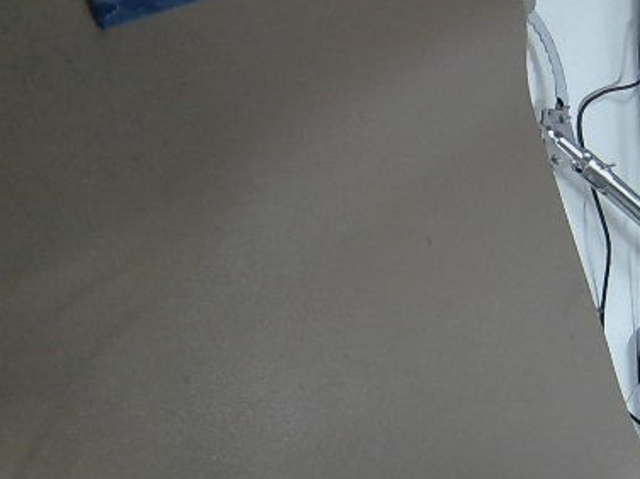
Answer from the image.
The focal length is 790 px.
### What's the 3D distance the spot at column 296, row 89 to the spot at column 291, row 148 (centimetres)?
roughly 2.2 cm

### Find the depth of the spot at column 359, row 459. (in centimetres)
roughly 28.3 cm

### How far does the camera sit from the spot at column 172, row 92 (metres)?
roughly 0.247 m

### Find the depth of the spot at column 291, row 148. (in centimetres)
roughly 27.9 cm

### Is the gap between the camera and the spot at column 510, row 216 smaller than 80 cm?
yes

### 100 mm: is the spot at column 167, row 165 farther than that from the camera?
yes

